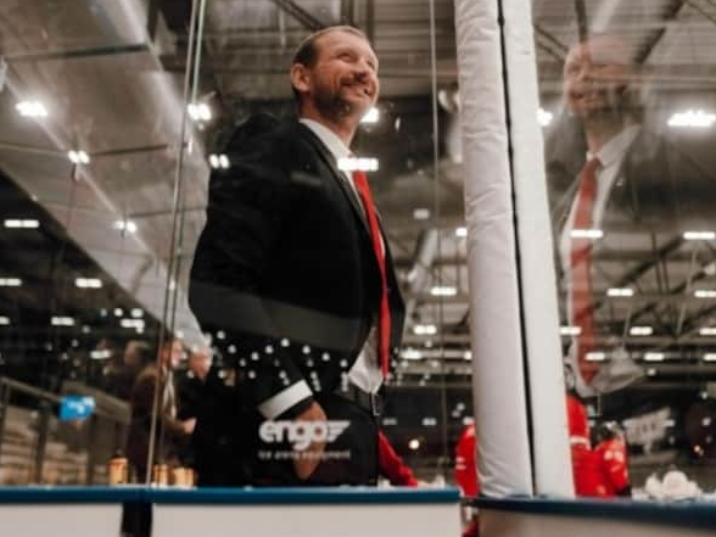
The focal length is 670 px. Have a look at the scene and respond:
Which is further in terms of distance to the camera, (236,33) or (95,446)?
(95,446)

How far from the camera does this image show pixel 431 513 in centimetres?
133

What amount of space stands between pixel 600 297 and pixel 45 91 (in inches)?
155

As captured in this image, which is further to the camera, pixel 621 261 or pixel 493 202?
pixel 621 261

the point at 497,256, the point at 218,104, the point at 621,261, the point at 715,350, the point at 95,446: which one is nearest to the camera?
the point at 497,256

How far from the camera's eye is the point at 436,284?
7.12ft

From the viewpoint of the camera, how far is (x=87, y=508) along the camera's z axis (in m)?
1.28

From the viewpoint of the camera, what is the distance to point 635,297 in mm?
8931

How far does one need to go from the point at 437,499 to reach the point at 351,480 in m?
0.30

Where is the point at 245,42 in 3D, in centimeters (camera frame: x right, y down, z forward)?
(-36, -73, 219)

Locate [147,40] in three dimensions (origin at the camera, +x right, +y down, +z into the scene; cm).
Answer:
(-83, -90, 269)

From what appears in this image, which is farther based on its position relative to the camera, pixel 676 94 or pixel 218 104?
pixel 676 94

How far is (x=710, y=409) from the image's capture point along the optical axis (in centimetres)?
1143

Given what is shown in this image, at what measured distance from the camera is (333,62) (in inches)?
76.9

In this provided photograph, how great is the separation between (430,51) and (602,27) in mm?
1947

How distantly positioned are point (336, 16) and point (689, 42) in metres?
4.39

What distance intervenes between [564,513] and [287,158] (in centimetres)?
112

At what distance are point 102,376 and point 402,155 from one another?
551 cm

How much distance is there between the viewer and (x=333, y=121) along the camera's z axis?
1936 mm

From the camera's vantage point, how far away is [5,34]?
3514mm

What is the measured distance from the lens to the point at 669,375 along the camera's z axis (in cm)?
1248

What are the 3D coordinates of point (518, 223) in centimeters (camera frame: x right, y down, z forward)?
(43, -12, 180)

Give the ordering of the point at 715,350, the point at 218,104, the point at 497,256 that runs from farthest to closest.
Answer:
the point at 715,350 > the point at 218,104 > the point at 497,256
